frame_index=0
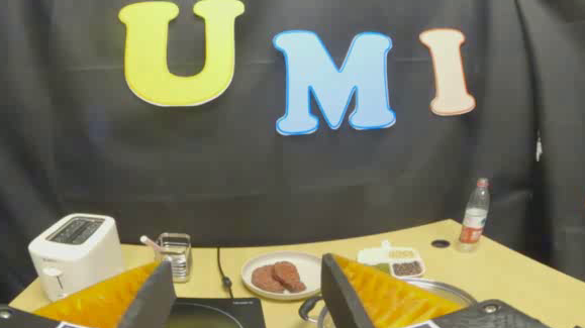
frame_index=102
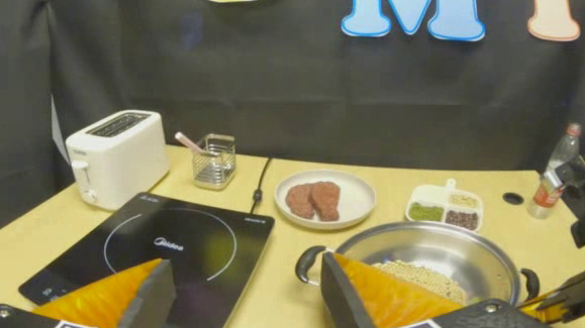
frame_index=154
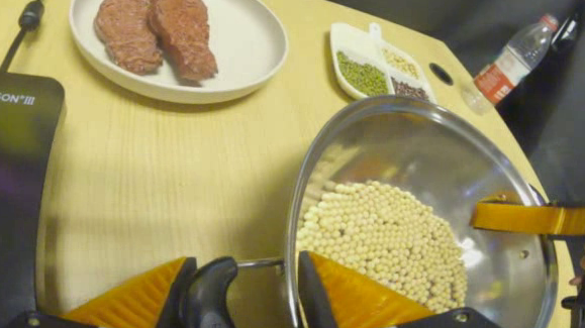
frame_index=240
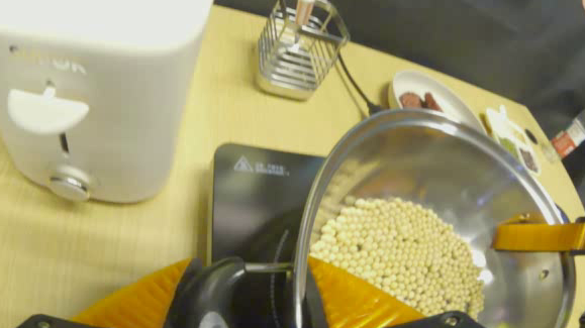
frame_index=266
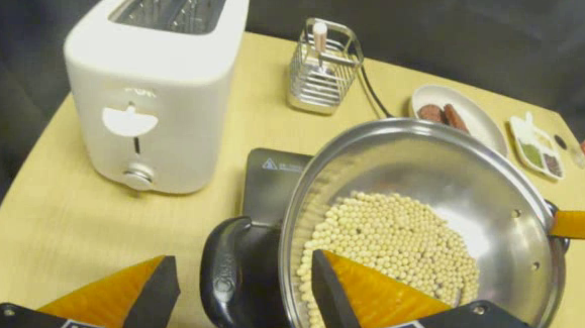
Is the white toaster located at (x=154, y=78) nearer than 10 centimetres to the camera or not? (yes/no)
no
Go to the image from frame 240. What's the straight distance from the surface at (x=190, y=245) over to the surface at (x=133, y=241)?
4.4 centimetres
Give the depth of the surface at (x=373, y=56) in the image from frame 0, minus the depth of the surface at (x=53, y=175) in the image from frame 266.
63.4 centimetres
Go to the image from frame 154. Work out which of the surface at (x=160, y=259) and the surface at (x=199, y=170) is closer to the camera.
the surface at (x=160, y=259)
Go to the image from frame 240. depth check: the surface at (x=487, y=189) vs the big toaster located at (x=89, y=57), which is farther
the surface at (x=487, y=189)
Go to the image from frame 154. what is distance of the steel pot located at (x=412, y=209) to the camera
26.2 centimetres
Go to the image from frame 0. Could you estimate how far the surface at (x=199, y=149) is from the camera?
85.3 centimetres
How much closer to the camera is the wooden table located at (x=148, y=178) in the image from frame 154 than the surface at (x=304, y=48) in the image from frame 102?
57.1 centimetres
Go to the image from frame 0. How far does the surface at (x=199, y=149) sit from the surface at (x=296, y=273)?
45.1 centimetres
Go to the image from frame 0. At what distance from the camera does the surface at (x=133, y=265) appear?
73.0 centimetres
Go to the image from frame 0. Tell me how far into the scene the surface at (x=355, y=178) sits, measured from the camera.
97.7 centimetres
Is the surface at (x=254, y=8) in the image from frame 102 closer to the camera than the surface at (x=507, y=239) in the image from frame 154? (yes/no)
no
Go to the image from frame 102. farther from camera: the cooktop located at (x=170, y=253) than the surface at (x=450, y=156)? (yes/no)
no
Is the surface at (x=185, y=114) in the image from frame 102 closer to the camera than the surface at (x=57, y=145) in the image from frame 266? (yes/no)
no
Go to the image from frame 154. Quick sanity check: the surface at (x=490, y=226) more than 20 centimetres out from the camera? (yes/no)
yes
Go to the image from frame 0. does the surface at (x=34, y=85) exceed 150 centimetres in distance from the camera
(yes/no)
no
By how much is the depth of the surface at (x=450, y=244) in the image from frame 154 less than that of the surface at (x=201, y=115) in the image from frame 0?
57.7 centimetres
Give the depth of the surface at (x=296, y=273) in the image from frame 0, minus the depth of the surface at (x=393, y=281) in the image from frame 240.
53.5 centimetres
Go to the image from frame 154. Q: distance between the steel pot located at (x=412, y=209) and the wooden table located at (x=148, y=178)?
20.8 centimetres
